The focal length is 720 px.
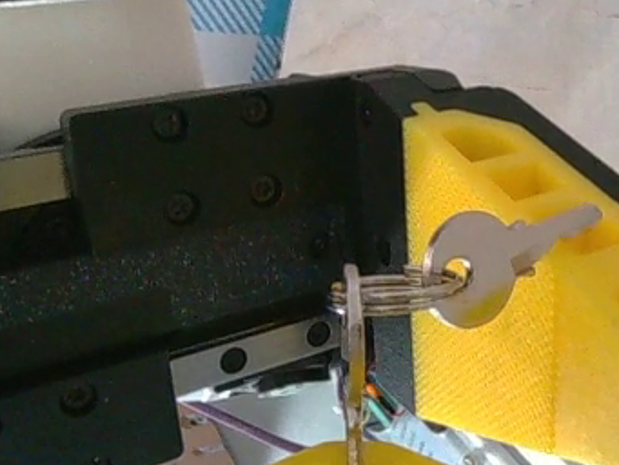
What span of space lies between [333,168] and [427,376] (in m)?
0.044

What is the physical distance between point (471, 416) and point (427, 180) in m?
0.041

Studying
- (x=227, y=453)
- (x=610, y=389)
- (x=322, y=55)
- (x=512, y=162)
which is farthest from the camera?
(x=227, y=453)

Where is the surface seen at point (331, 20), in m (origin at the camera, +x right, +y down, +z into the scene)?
(0.019, -0.181, 0.606)

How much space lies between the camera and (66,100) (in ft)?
0.423

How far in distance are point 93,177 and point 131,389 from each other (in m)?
0.040

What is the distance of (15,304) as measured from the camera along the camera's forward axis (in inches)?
4.80

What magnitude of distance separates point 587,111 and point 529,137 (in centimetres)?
30.3

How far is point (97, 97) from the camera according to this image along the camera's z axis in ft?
0.431

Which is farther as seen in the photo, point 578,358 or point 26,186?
point 26,186

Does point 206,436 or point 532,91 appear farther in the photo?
point 206,436

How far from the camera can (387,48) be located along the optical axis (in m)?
0.543

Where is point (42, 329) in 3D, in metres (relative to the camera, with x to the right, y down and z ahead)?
(-0.046, 0.017, 0.125)

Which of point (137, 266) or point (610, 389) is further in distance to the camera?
point (137, 266)

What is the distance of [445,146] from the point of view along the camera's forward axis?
115mm

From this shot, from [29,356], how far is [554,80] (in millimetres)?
360

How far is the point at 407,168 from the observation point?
0.124 metres

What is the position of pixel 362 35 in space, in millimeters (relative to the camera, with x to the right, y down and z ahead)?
(43, -159, 570)

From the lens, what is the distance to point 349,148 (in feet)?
0.461

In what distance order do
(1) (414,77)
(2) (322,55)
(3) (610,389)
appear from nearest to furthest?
(3) (610,389) < (1) (414,77) < (2) (322,55)

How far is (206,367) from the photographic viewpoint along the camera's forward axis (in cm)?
14.4

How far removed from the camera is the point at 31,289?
12.3 cm

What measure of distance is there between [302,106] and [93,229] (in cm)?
4.3
